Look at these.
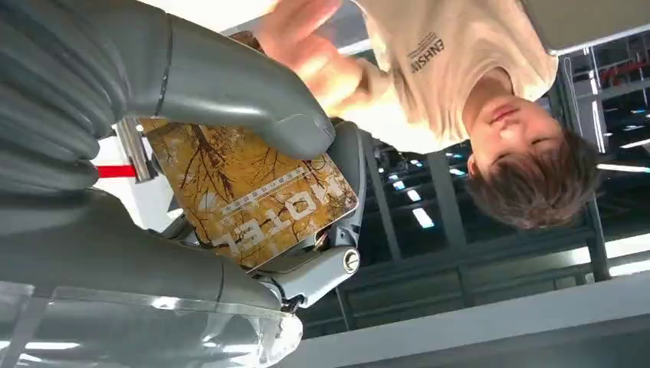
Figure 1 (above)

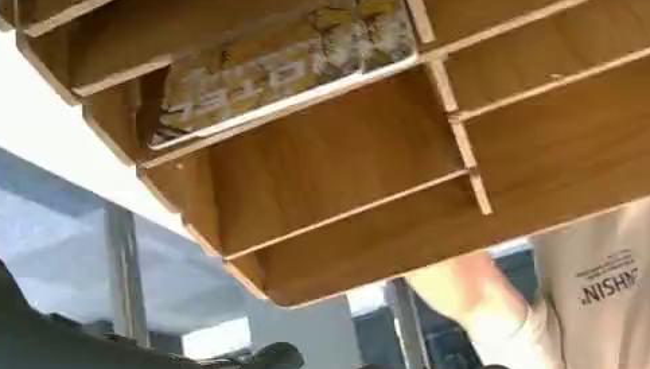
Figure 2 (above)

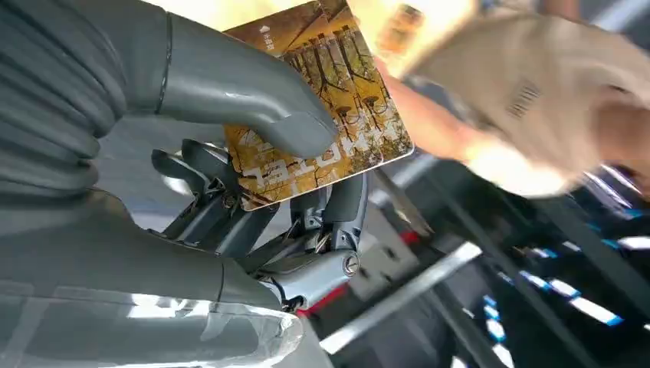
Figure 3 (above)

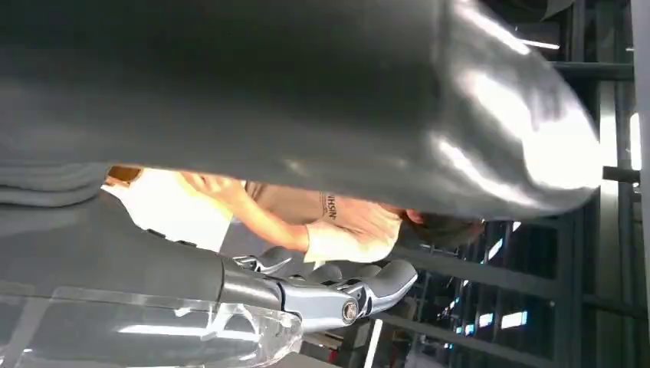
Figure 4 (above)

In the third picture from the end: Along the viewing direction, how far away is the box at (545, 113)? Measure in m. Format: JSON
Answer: {"estimate_m": 0.22}
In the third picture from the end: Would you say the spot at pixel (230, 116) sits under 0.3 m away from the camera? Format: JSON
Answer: {"estimate": true}
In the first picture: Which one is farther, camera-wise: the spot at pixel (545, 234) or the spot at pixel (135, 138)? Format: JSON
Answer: {"estimate": "spot at pixel (545, 234)"}
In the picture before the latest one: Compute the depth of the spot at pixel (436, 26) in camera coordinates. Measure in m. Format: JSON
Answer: {"estimate_m": 0.54}
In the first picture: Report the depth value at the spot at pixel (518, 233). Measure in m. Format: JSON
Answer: {"estimate_m": 3.34}
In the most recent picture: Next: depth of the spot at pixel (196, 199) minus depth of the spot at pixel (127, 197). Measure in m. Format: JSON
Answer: {"estimate_m": 0.12}
